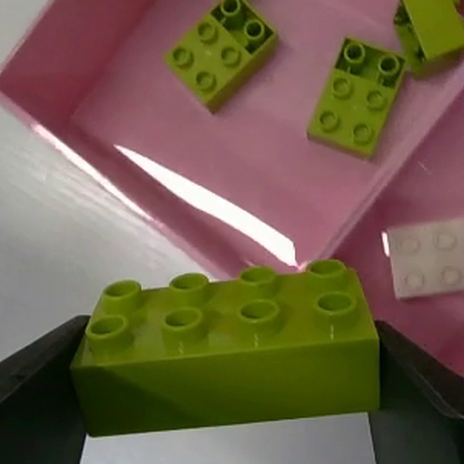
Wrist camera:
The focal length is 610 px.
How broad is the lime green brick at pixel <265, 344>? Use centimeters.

3.3 centimeters

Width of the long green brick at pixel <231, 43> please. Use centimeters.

4.7 centimeters

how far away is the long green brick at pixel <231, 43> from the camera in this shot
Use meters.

0.279 meters

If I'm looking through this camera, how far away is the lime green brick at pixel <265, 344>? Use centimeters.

12.1 centimeters

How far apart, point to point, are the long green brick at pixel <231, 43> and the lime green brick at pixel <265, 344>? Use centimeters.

19.6 centimeters

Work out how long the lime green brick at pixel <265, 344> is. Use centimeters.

6.3 centimeters

